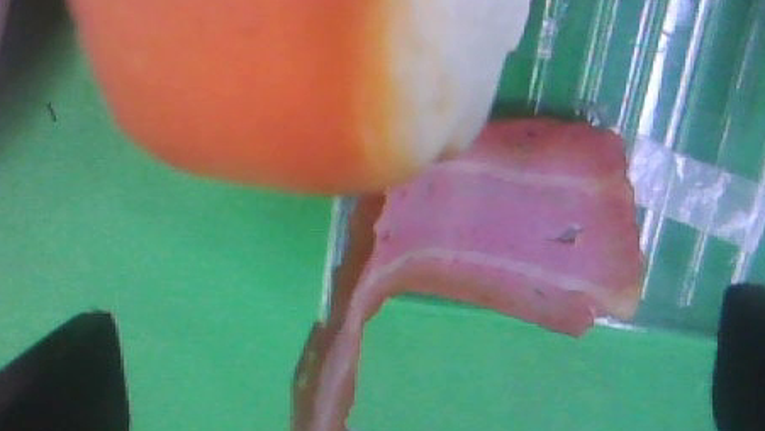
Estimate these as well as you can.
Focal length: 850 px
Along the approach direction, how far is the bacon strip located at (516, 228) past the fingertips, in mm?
68
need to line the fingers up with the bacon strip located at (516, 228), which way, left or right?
right
